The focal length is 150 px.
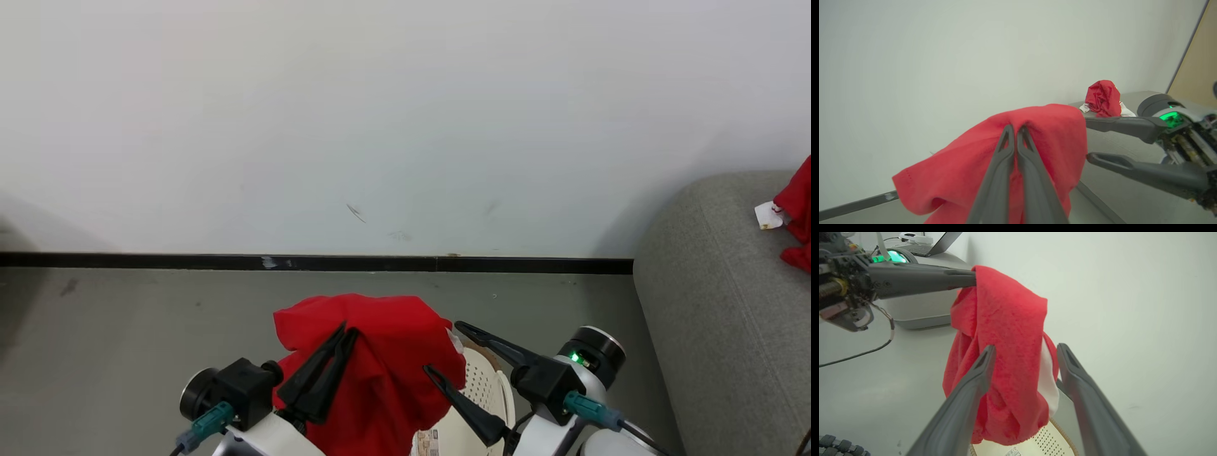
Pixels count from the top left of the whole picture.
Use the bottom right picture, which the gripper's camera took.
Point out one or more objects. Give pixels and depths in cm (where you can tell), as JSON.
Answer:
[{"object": "basket", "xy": [1048, 441], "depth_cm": 47.1}, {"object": "white panel", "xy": [1048, 378]}, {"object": "garment", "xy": [1005, 325]}]

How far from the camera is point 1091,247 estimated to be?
506 mm

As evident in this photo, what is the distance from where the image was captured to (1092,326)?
22.12 inches

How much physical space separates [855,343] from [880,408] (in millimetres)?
456

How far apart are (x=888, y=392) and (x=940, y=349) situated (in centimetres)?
32.6

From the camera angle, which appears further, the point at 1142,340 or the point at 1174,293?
the point at 1142,340

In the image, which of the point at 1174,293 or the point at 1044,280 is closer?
the point at 1174,293

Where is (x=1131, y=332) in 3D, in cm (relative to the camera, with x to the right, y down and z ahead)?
(34.9, -3.3, 46.5)

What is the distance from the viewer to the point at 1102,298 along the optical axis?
51.6 centimetres

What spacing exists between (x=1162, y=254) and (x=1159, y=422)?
477 mm

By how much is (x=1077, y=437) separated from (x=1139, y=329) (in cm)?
44.8

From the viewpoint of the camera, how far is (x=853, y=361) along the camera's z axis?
67.2 centimetres

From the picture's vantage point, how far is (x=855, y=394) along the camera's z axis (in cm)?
56.1

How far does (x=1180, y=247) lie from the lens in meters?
0.339

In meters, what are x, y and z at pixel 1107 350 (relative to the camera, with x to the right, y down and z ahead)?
(0.312, 0.026, 0.538)

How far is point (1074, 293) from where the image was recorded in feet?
1.945

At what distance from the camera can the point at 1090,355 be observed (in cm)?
59.0

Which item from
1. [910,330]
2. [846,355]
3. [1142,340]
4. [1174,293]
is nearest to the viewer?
[1174,293]
